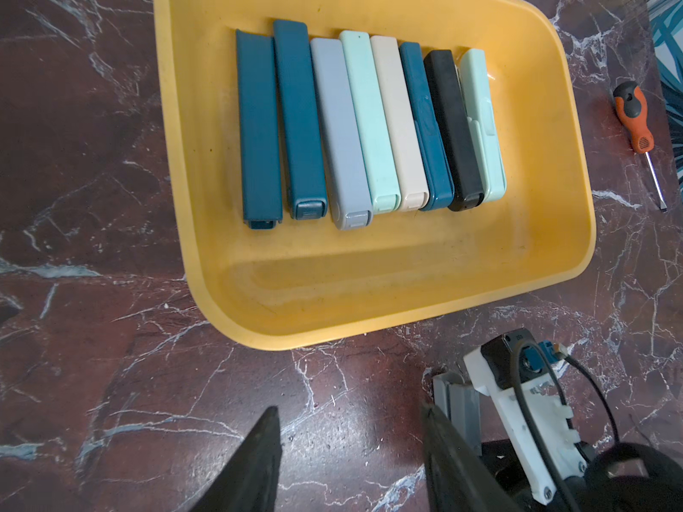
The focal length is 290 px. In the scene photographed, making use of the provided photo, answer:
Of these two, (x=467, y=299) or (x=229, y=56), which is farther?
(x=229, y=56)

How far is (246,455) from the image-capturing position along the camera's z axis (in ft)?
0.24

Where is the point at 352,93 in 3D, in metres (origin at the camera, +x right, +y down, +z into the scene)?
(0.009, -0.125, 0.235)

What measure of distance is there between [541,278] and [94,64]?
379mm

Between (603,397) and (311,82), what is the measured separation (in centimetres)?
46.5

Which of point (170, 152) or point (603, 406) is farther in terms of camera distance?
point (603, 406)

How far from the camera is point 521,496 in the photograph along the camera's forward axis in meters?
0.17

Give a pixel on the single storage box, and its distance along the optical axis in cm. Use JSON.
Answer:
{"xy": [386, 287], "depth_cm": 26.2}

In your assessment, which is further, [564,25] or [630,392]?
[564,25]

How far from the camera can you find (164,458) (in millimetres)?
203

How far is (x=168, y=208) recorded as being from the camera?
21.7cm

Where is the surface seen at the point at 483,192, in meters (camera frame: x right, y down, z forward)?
(0.135, -0.057, 0.269)

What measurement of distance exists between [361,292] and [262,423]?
0.572 ft

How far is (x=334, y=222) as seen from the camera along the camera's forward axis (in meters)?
0.25

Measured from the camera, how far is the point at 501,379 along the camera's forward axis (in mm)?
197

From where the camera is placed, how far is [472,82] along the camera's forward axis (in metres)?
0.28

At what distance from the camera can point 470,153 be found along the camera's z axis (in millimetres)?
267

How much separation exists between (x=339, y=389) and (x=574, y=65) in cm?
52.1
